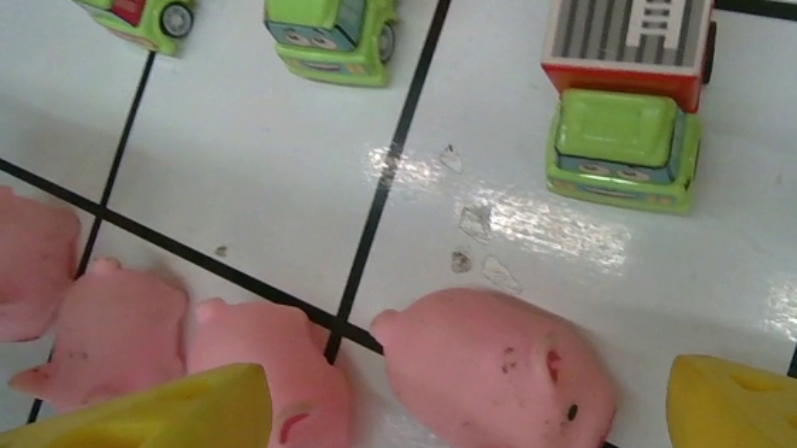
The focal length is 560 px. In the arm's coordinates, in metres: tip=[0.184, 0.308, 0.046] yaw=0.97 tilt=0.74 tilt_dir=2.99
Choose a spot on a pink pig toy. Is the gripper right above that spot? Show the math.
Pink pig toy: pixel (492, 372)
Spot straight below the gripper: (497, 375)
Error right in the image ≈ -0.001 m
Error up in the image ≈ 0.000 m
Image right, in the arm's axes = (cos(yaw), sin(yaw)) = (cos(0.97), sin(0.97)) = (0.565, 0.825)
Image up, in the arm's axes = (-sin(yaw), cos(yaw)) = (-0.825, 0.565)
Move = error right · image right + error up · image up = -0.001 · (0.565, 0.825) + 0.000 · (-0.825, 0.565) = (-0.001, -0.001) m
Target = tip + move = (0.184, 0.308) + (-0.001, -0.001) = (0.183, 0.307) m
Length of the move = √((-0.001)² + (-0.001)²) = 0.001 m
Lined up (within 0.02 m)? 0.001 < 0.02, so yes
